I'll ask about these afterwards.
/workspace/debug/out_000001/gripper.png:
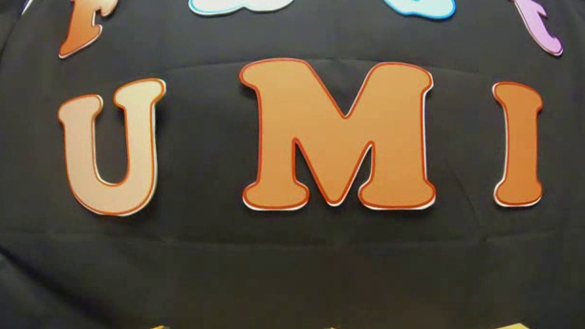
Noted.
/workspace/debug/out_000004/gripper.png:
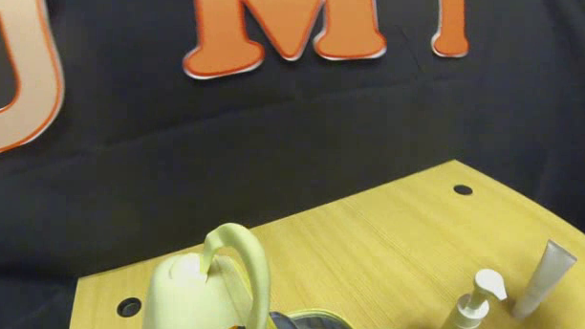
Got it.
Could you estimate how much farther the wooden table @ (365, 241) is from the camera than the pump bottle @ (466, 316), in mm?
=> 234 mm
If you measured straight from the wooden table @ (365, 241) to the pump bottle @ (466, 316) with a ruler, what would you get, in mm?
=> 238 mm
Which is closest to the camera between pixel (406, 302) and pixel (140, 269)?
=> pixel (406, 302)
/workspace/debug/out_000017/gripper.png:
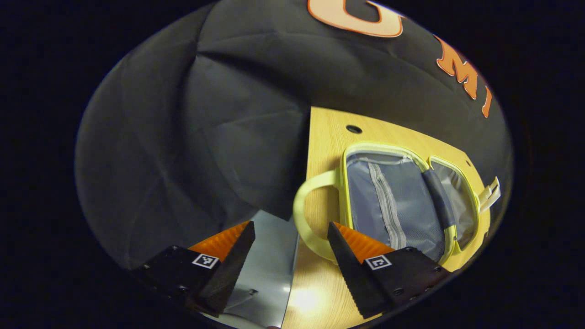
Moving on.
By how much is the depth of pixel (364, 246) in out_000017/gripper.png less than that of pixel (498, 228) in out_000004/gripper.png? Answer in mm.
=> 298 mm
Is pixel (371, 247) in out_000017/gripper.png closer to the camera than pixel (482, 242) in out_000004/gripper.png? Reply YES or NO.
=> YES
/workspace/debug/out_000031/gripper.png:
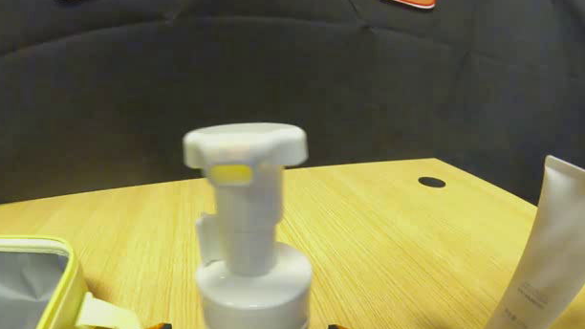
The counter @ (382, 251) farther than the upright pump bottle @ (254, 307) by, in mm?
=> 244 mm
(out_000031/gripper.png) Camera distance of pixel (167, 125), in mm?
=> 474 mm
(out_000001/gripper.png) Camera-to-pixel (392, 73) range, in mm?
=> 547 mm
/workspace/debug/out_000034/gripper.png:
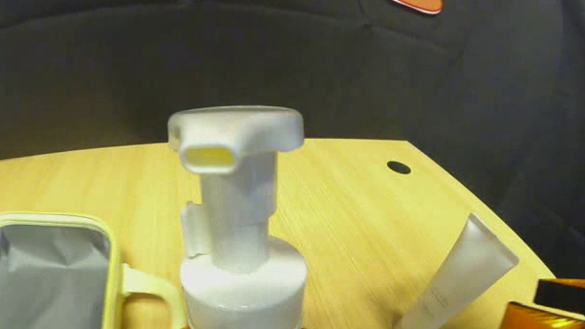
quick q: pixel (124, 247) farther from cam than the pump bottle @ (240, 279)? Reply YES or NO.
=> YES
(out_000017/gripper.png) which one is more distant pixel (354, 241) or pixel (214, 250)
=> pixel (354, 241)
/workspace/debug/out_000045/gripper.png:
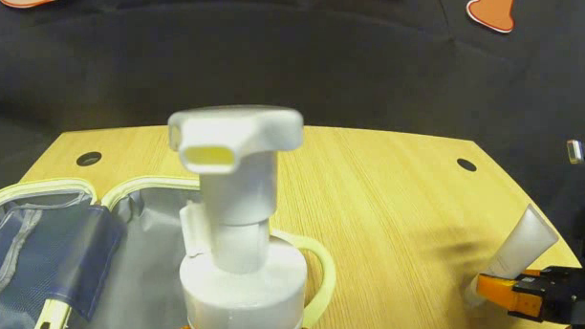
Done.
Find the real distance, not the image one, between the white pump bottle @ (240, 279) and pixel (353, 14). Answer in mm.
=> 553 mm
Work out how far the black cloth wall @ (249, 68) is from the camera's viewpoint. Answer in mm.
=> 562 mm
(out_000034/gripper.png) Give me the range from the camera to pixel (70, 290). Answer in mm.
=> 252 mm
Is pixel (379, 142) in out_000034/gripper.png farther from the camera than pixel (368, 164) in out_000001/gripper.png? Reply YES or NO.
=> YES
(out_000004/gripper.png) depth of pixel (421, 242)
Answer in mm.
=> 404 mm
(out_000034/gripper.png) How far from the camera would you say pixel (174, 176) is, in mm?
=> 498 mm
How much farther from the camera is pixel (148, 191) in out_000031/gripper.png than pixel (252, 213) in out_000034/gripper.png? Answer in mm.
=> 391 mm
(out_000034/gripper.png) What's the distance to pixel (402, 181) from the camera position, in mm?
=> 623 mm
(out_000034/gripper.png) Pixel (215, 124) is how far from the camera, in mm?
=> 78 mm
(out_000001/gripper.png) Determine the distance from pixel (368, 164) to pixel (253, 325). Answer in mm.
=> 458 mm
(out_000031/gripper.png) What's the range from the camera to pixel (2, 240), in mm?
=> 199 mm
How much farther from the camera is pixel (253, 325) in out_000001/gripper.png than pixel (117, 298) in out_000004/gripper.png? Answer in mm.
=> 197 mm
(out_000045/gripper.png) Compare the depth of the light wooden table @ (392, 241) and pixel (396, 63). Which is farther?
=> pixel (396, 63)
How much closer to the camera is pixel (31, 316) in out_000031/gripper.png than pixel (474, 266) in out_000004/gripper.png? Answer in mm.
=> 160 mm
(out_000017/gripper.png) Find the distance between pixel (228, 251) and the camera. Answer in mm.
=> 83 mm
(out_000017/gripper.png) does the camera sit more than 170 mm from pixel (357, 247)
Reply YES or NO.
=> NO
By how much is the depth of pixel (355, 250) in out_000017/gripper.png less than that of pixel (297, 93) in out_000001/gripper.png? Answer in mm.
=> 454 mm
